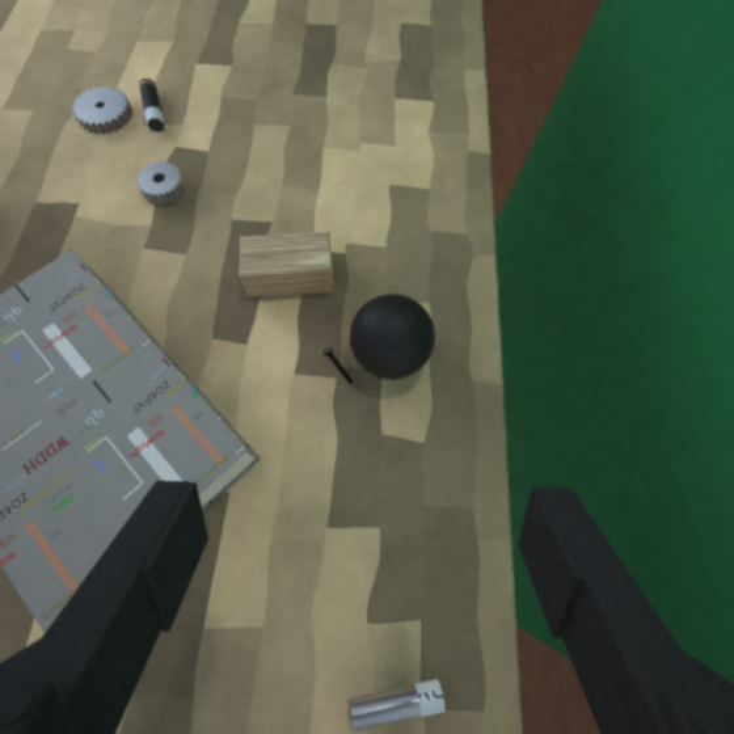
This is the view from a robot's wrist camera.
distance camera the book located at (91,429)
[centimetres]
about 24cm

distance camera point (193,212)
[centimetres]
about 34cm

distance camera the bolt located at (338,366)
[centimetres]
about 29cm

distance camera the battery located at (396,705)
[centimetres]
about 22cm

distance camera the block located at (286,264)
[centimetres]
about 29cm

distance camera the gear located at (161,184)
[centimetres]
about 33cm

